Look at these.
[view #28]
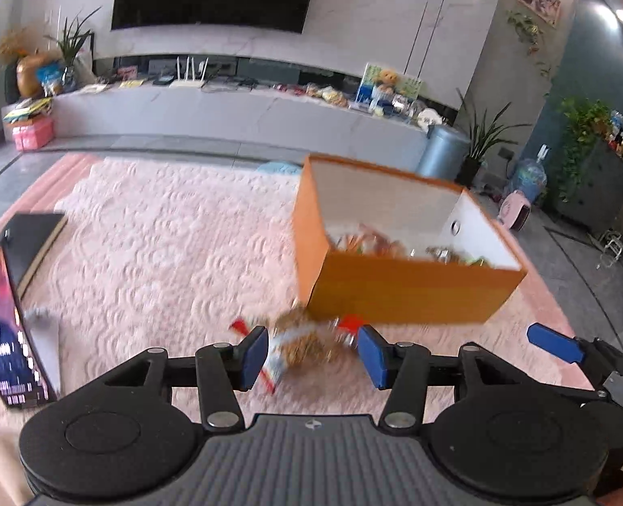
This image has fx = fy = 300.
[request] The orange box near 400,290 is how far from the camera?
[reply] 31.6 cm
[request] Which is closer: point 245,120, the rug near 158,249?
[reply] The rug near 158,249
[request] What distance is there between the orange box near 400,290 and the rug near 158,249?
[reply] 31.7 cm
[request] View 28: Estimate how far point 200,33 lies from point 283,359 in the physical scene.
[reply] 192.2 cm
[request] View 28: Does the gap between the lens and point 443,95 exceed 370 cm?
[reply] No
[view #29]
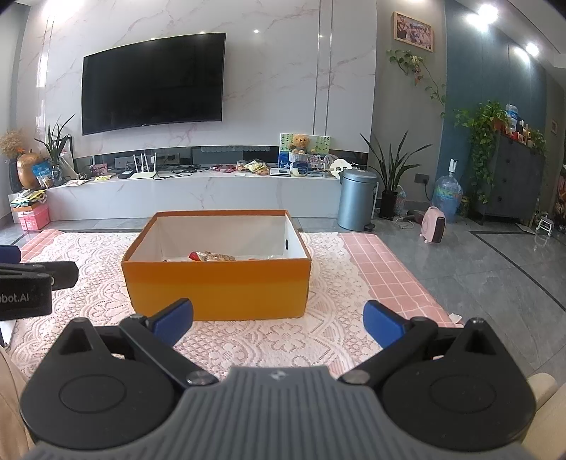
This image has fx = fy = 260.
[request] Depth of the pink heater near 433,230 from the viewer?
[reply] 158.0 cm
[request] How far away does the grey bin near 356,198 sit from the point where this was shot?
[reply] 170.5 cm
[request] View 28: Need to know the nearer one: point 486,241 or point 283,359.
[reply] Point 283,359
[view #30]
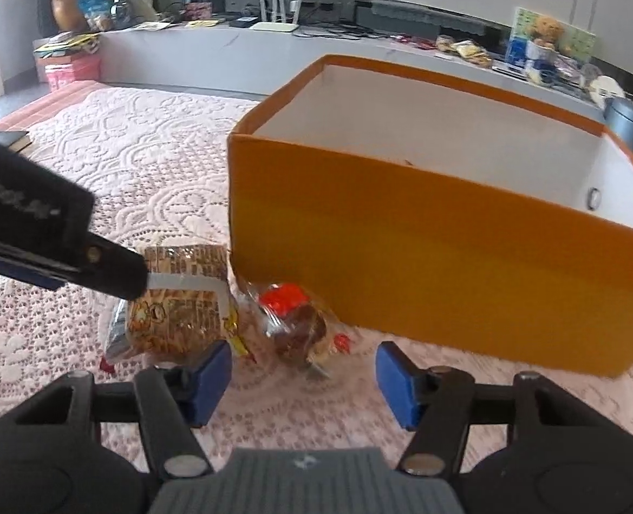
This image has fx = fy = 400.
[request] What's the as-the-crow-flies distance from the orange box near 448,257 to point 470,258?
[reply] 1.2 cm
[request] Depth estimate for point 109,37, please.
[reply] 171.8 cm
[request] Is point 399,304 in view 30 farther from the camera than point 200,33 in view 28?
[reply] No
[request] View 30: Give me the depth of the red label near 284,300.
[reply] 21.2 cm
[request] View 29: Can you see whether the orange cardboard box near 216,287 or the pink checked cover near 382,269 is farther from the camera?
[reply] The pink checked cover
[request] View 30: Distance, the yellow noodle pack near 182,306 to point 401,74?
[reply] 27.9 cm
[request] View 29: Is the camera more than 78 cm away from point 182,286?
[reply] No
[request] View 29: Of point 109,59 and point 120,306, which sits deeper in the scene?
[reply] Point 109,59
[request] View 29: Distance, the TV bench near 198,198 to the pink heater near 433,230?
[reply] 165.1 cm
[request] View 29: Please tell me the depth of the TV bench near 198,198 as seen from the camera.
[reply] 182.5 cm
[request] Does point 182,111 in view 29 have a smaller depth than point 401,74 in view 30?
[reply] No
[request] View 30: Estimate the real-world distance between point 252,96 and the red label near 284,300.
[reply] 169.3 cm
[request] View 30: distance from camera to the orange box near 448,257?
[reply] 20.5 cm
